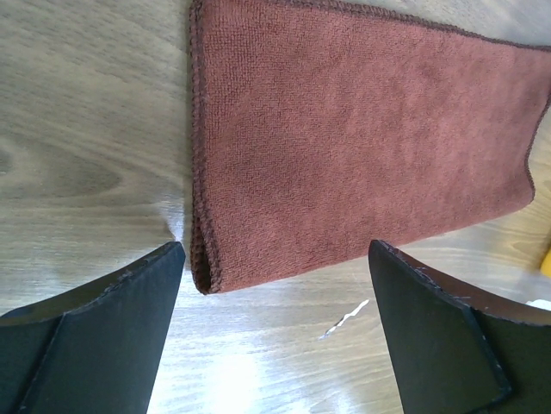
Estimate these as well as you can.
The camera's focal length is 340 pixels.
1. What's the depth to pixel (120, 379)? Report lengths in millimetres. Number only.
91
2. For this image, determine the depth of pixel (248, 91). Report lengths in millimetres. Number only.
151
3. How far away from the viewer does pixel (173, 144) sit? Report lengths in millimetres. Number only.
143
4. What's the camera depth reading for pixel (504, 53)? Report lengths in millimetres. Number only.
238
